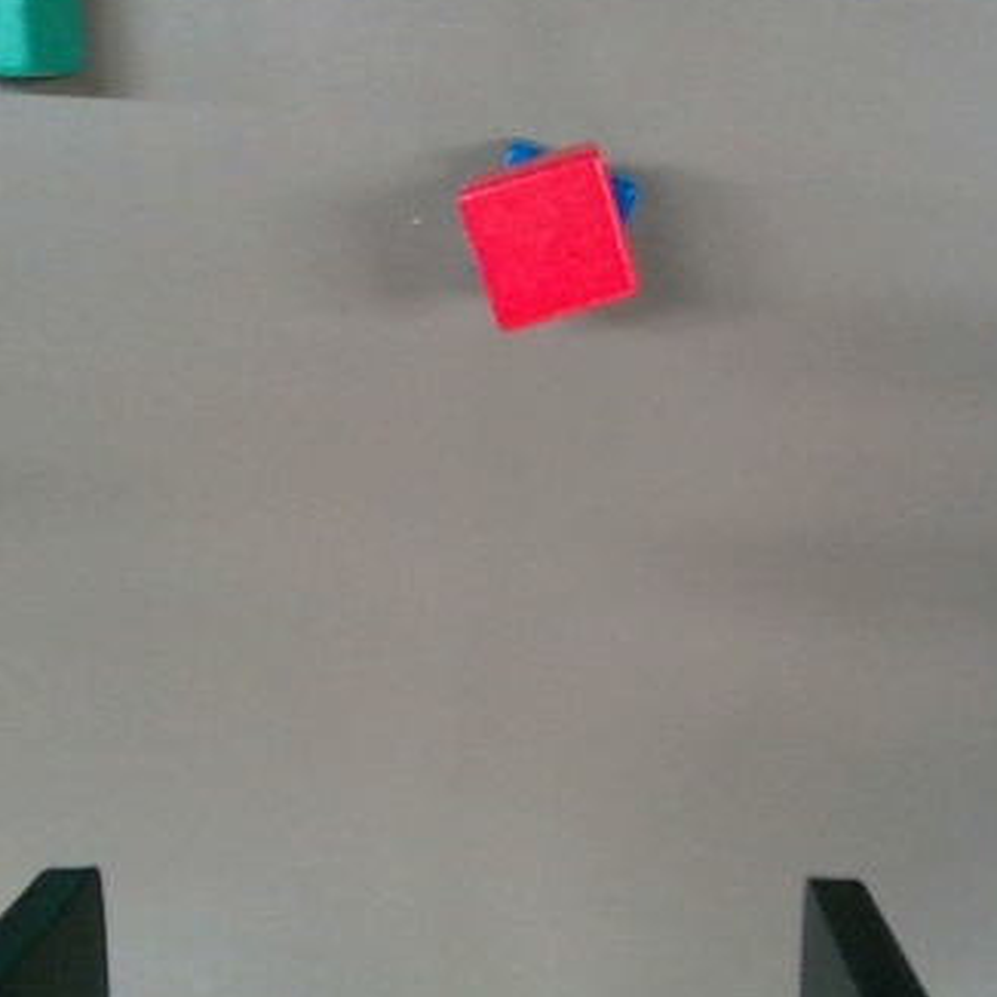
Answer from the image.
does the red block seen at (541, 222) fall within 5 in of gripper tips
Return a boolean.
False
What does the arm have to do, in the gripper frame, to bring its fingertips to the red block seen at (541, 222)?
0.5 in to the right, 4.5 in up and 9.5 in forward
